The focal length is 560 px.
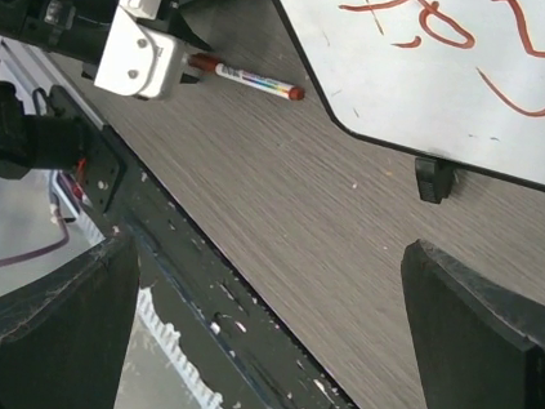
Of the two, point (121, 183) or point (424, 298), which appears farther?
point (121, 183)

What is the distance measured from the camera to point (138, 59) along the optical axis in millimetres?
349

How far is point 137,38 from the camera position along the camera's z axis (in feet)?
1.126

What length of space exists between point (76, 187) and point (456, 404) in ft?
2.096

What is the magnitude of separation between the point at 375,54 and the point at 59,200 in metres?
0.541

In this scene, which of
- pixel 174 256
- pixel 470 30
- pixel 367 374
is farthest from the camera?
pixel 174 256

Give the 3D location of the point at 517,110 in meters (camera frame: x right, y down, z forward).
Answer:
(0.113, -0.044, 0.254)

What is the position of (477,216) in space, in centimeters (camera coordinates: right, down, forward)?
(12.4, 0.7, 33.6)

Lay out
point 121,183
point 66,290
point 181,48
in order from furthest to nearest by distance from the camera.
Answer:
point 121,183 > point 181,48 > point 66,290

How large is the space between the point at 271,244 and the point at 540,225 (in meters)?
0.212

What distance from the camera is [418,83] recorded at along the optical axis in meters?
0.285

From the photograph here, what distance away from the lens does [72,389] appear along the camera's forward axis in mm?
103

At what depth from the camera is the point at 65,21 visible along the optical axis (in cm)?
38.7

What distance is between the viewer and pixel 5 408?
0.079 m

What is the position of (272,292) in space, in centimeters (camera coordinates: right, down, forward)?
(0.0, 7.1, 45.8)

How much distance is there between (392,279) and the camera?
379 millimetres

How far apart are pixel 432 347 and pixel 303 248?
0.313 m

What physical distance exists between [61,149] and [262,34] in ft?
0.974

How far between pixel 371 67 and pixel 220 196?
23.4cm

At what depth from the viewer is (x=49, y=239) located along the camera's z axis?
2.417 feet

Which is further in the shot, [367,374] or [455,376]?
[367,374]

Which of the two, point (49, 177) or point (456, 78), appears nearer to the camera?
point (456, 78)

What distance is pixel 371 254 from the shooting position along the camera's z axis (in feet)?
1.280
